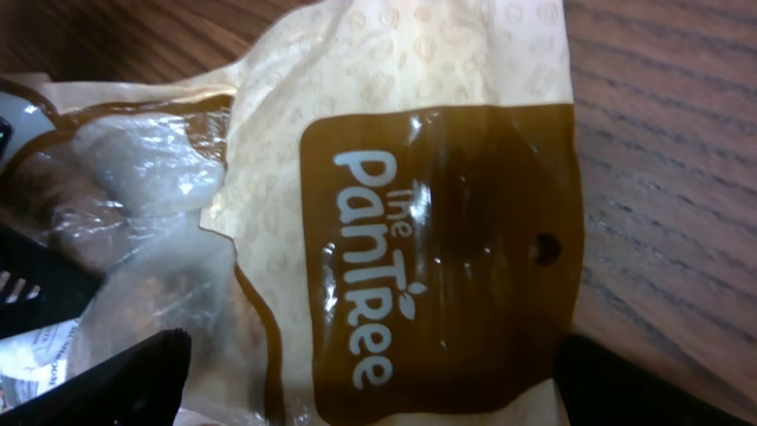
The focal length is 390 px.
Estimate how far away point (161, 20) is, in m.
0.15
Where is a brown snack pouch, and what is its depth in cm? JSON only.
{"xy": [395, 208], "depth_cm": 8.8}
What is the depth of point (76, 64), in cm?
16.7
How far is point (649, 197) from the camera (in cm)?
9.5
